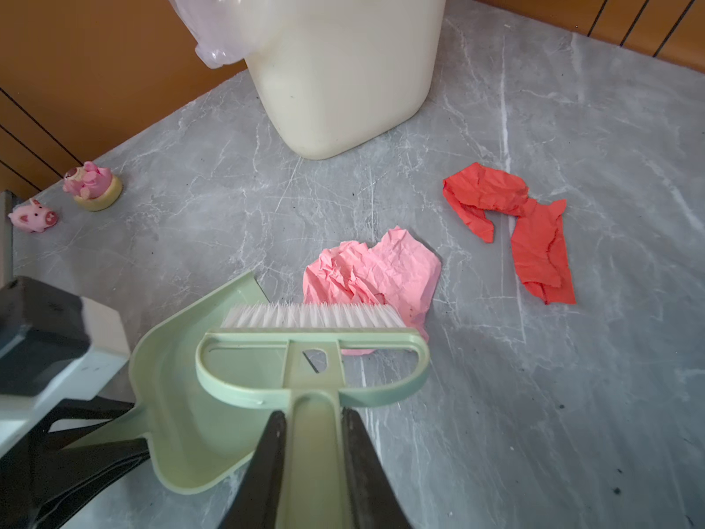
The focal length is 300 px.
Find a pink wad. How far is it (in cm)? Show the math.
Location: (373, 274)
Edges: (319, 255), (435, 290)
Apparent size = sqrt((435 - 319)^2 + (290 - 255)^2) = 121 px
Actual size: about 10.1 cm
Depth = focal length * actual size / apparent size = 300 * 10.1 / 121 = 25.0 cm
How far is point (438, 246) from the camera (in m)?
0.257
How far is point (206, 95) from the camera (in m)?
0.456
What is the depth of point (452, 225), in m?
0.264
